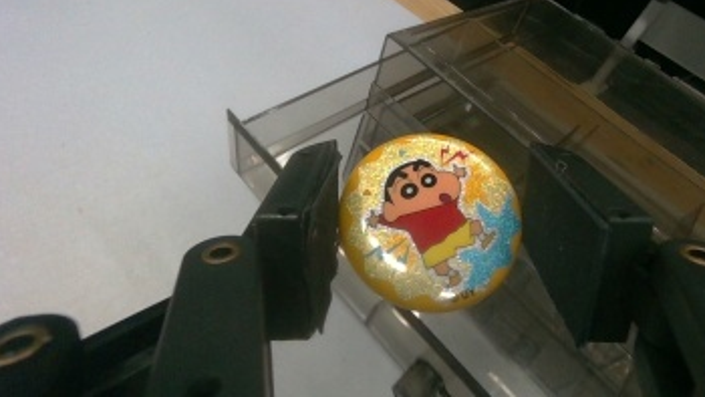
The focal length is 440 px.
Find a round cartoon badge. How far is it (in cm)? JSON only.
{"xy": [428, 218], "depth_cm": 8.7}
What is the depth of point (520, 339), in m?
0.20
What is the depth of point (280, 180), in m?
0.08
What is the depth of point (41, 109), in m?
0.24
